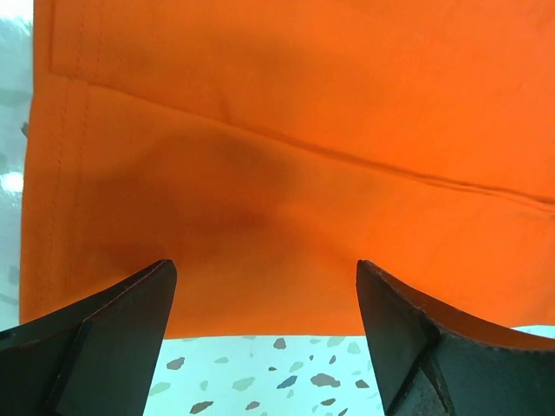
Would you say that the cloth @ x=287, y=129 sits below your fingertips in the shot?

No.

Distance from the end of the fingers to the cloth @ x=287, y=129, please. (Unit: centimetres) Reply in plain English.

The distance separating the cloth @ x=287, y=129 from the fingertips is 6.8 centimetres.

